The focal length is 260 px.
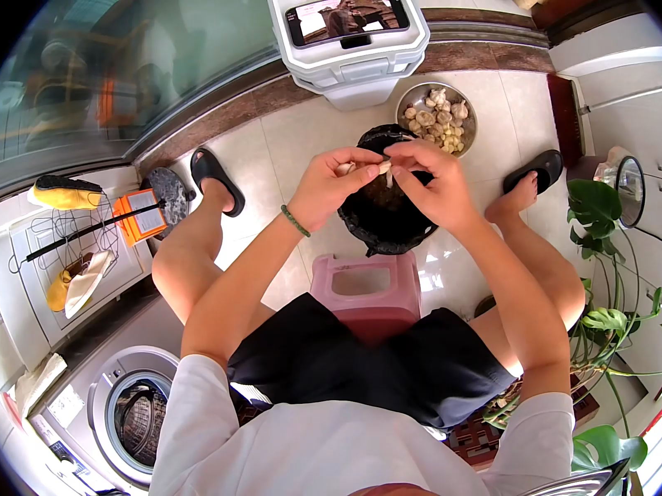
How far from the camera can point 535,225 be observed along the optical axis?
679mm

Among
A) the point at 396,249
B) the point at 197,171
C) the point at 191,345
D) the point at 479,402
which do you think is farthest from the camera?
the point at 197,171

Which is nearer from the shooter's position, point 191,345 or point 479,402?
point 191,345

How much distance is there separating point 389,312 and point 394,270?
0.549ft

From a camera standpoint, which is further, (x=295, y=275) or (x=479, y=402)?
(x=295, y=275)

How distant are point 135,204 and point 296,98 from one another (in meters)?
0.66

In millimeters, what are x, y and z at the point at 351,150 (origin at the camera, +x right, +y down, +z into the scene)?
(25, -122, 300)

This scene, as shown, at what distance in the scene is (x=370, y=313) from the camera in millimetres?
538

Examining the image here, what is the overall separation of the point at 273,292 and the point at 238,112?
0.63 meters

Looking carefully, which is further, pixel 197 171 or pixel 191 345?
pixel 197 171

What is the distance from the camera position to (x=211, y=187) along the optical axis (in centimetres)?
68.8

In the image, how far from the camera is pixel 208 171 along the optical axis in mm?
732

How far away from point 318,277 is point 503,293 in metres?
0.54

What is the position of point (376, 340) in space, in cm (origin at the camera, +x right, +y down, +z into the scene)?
(8.7, 17.9, 46.5)

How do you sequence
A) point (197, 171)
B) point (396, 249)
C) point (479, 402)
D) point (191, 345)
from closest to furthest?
point (191, 345) → point (479, 402) → point (396, 249) → point (197, 171)

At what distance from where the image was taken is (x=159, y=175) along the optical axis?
2.532ft

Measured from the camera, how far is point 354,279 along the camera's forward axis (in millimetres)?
781

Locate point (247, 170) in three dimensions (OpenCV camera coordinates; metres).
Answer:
(-0.274, -0.253, 0.779)

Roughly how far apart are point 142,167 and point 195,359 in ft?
3.15

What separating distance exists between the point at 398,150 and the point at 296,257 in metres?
0.63

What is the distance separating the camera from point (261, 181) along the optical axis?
2.553ft

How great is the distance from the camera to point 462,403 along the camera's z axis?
34.1 centimetres

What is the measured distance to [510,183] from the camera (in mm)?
635
